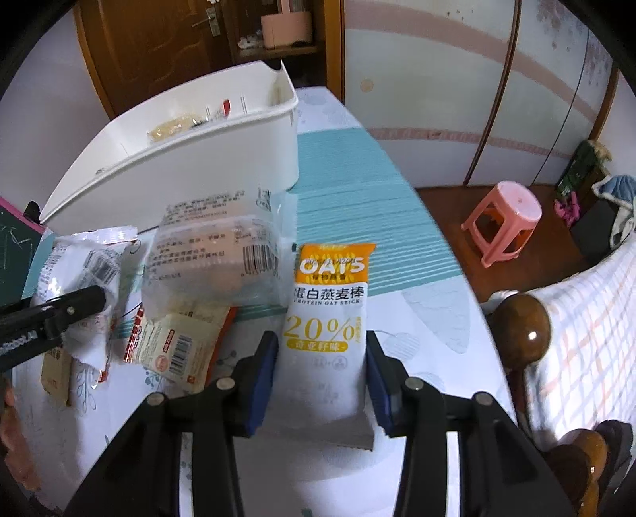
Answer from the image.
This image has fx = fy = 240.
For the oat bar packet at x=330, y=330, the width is 38 mm.
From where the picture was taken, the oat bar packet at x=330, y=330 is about 110 mm away.
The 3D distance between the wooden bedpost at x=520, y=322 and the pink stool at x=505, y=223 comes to 730 mm.
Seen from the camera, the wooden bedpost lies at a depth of 225 mm.
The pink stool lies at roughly 724 mm from the camera.
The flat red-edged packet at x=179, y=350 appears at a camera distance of 128 mm.
